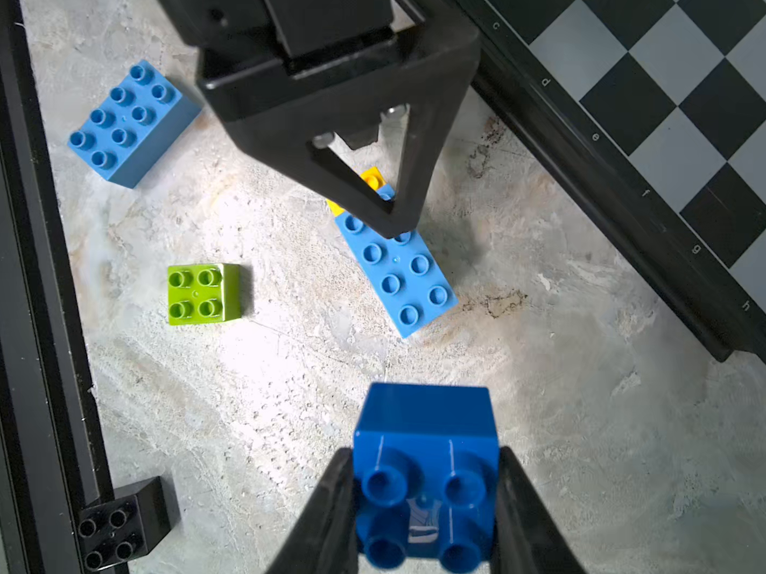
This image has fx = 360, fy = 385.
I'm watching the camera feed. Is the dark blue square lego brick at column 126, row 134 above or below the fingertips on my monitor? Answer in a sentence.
The dark blue square lego brick at column 126, row 134 appears above the fingertips in the 2D image.
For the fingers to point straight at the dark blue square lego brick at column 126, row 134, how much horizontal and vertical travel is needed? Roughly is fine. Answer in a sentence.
165 millimeters left and 56 millimeters up should do it.
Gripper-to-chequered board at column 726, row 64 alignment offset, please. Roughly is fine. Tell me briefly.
Roughly 169 millimeters right and 88 millimeters up.
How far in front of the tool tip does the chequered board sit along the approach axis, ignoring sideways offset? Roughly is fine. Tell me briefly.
About 165 millimeters, forward only.
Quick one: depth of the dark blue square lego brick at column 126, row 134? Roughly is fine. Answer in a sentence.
I'd say 203 millimeters.
